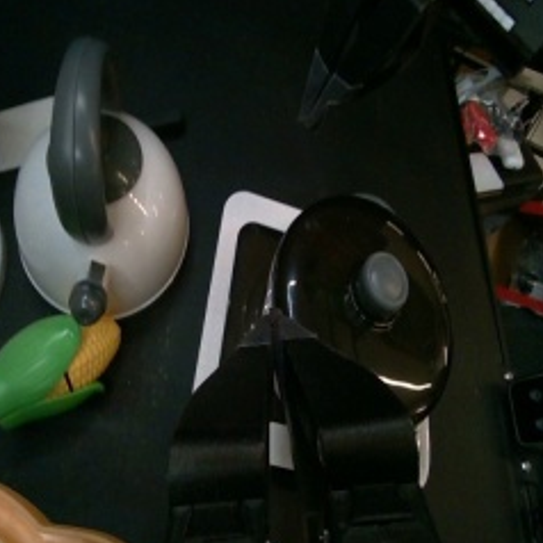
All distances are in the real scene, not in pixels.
Measured point to point, the spot at pixel (x=281, y=165) and the spot at pixel (x=455, y=208) are 19.7 cm apart.
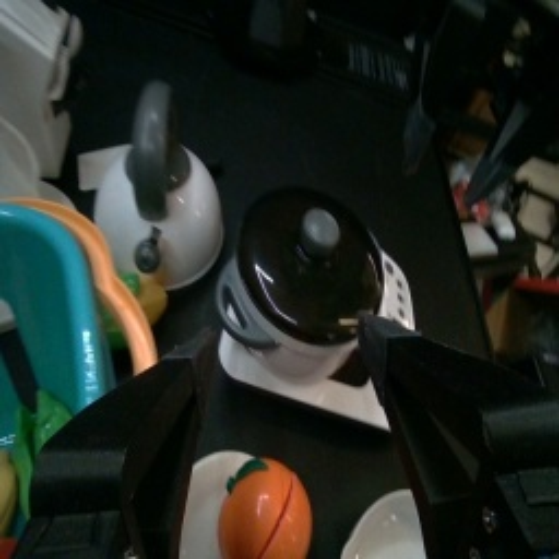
Measured point to point, the spot at pixel (x=472, y=300) and the spot at pixel (x=256, y=477) are 29.9 cm apart.
